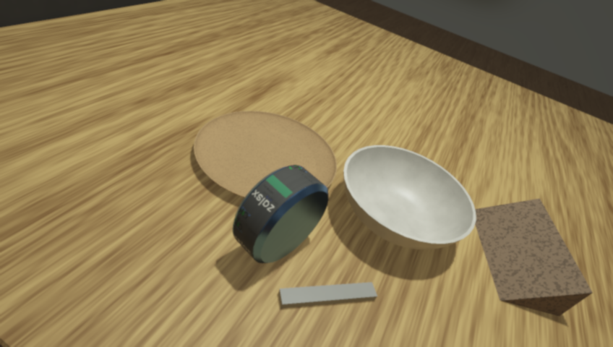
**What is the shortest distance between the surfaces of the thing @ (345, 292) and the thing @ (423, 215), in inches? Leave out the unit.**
1.7

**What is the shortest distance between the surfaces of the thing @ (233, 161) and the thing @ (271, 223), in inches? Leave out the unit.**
0.4

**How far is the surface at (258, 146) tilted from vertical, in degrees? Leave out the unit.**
90

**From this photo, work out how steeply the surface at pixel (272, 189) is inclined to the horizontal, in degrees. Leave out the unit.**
25

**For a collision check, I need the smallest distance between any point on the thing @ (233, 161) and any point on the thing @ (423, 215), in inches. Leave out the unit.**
0.7

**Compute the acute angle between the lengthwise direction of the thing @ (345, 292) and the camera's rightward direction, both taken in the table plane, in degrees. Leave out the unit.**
12

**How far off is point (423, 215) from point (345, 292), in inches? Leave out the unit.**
6.1

